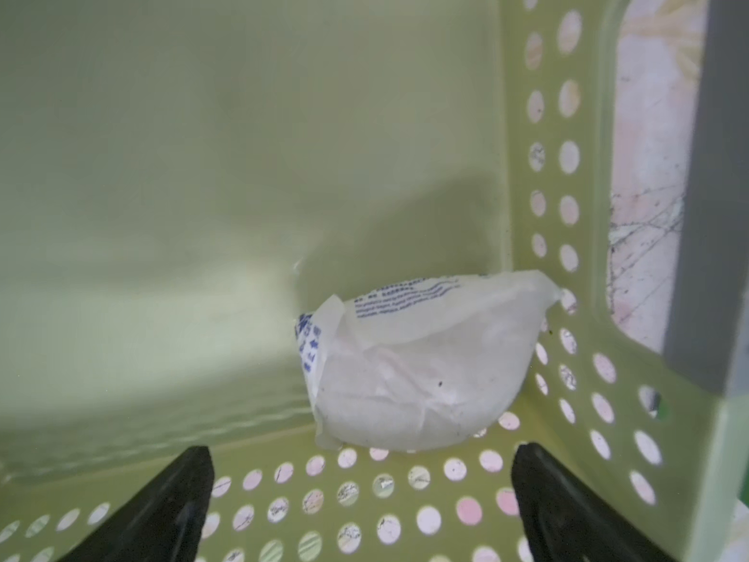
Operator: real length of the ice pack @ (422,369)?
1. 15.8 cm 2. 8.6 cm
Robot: 2
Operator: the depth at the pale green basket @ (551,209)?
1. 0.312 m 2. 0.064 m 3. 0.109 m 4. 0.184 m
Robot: 3
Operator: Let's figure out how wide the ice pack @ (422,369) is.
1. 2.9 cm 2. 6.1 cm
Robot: 2
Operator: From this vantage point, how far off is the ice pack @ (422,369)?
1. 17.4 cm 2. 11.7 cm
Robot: 2
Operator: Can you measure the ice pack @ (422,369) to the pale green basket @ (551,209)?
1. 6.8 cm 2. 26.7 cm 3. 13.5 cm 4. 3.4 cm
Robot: 1
